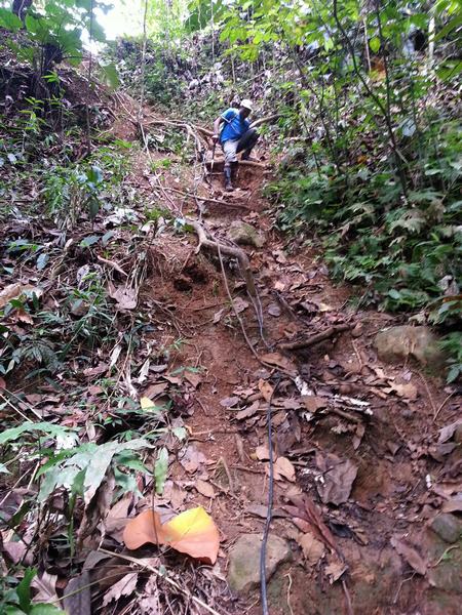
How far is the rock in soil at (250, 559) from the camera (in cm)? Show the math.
Endpoints: (228, 555), (290, 555)
Actual span ≈ 29.2 cm
Apparent span = 290 - 228 = 62 px
Focal length ≈ 380 px
Distance = focal length * actual span / apparent span = 380 * 29.2 / 62 = 179.0 cm
